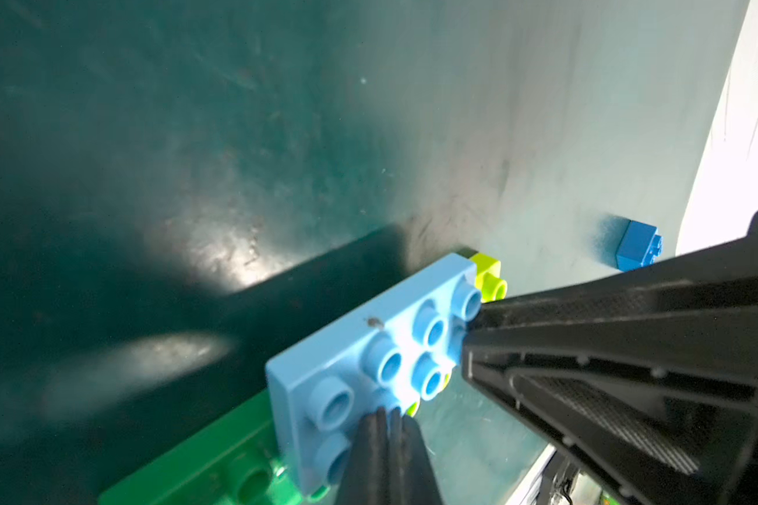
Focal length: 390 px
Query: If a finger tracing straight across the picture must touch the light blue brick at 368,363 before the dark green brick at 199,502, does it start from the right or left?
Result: right
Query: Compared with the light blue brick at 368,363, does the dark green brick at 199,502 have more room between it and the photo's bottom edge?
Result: no
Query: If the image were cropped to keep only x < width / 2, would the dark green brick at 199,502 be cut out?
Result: no
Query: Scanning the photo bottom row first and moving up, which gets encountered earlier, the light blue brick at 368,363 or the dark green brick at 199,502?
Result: the dark green brick
